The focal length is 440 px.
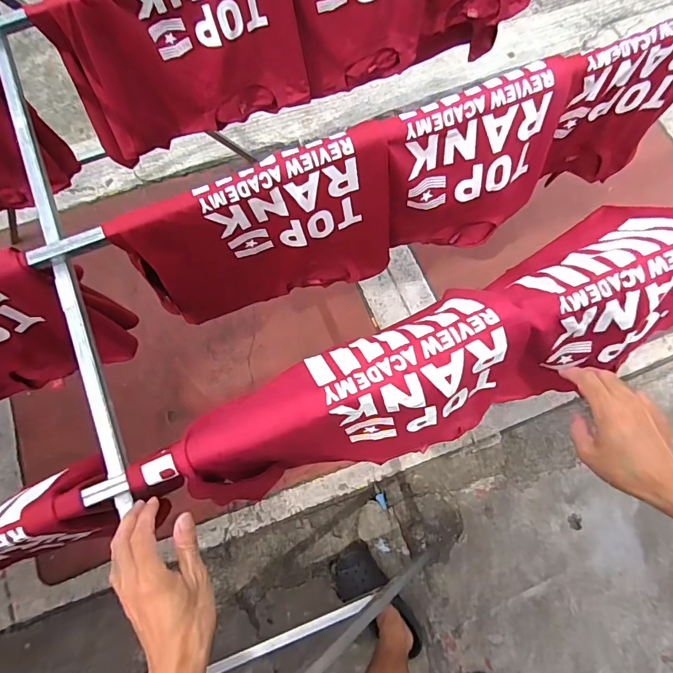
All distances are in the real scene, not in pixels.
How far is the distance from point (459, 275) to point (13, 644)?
152.2 centimetres

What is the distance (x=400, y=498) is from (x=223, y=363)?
0.612 metres

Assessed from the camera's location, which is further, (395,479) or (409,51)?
(395,479)

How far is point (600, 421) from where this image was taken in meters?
0.412

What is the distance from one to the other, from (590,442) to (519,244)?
1117mm

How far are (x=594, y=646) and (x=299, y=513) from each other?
795 millimetres

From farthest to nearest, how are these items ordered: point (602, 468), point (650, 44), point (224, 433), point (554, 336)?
point (650, 44) > point (554, 336) > point (224, 433) > point (602, 468)

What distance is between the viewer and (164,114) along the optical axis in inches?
37.07

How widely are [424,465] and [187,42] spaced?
111.0 cm

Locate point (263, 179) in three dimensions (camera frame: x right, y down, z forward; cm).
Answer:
(-10.3, -22.0, 61.0)

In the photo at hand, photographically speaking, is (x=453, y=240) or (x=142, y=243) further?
(x=453, y=240)

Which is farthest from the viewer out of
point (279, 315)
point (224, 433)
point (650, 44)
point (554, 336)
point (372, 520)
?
point (279, 315)

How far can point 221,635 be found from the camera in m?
1.050

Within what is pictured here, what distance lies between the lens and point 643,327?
0.630 meters

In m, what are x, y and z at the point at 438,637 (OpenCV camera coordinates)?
(0.248, 0.732, 1.069)

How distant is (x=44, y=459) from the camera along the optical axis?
3.886ft

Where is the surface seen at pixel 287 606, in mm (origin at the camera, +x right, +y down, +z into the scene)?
(-118, 658, 1071)

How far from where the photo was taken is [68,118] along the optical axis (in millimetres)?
1518

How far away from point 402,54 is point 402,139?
0.546 m

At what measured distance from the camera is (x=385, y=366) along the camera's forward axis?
20.87 inches

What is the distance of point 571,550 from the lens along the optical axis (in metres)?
1.117

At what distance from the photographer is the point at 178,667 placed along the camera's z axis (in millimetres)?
357

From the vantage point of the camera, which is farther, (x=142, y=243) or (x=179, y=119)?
(x=179, y=119)
